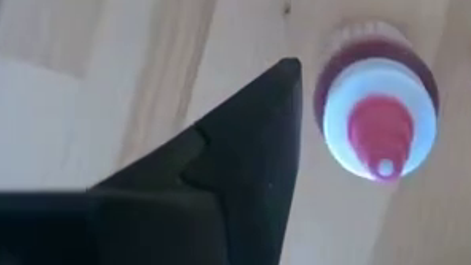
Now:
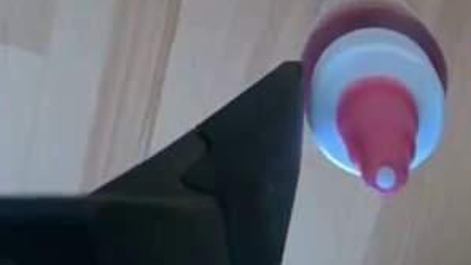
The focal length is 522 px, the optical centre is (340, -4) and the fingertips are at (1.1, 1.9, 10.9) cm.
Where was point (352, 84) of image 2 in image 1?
[360, 100]
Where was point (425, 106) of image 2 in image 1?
[420, 122]
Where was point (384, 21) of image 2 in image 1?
[387, 53]
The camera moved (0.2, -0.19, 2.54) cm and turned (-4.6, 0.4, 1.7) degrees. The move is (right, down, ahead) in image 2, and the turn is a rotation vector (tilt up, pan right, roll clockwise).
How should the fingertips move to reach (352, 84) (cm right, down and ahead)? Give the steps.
Match in image 1: (360, 100)
Lens distortion: small
Corrected for the turn = (360, 100) rotated by (4.6, -0.4, -1.7) degrees = (359, 56)
Shift in y = 56 - 84 = -28 px
Pixels from centre = 56 - (-4) = 60 px
Depth = (focal length * move down - pixels from centre * move ahead) / shift = (522 * (-0.19) - 60 * 2.54) / (-28) = (-99.18 - 152.4) / (-28) = -251.58 / (-28) = 9.0 cm
Right of the camera = (x - centre x) * depth / focal length = (352 - 340) * 9.0 / 522 = 0.2 cm
Down from the camera = (y - centre y) * depth / focal length = (84 - (-4)) * 9.0 / 522 = 1.5 cm
From the fingertips = (right, down, depth) - fingertips = (0.2, 1.5, 9.0) - (1.1, 1.9, 10.9) = (-0.9, -0.4, -1.9) cm
Is that point where the fingertips would close? yes
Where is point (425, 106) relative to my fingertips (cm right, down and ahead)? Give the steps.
Match in image 1: (420, 122)
Lens distortion: small
Corrected for the turn = (420, 122) rotated by (4.6, -0.4, -1.7) degrees = (418, 76)
Shift in y = 76 - 106 = -30 px
Pixels from centre = 76 - (-4) = 80 px
Depth = (focal length * move down - pixels from centre * move ahead) / shift = (522 * (-0.19) - 80 * 2.54) / (-30) = (-99.18 - 203.2) / (-30) = -302.38 / (-30) = 10.1 cm
Right of the camera = (x - centre x) * depth / focal length = (425 - 340) * 10.1 / 522 = 1.6 cm
Down from the camera = (y - centre y) * depth / focal length = (106 - (-4)) * 10.1 / 522 = 2.1 cm
From the fingertips = (right, down, depth) - fingertips = (1.6, 2.1, 10.1) - (1.1, 1.9, 10.9) = (0.5, 0.2, -0.8) cm
Is that point where the fingertips would close? yes
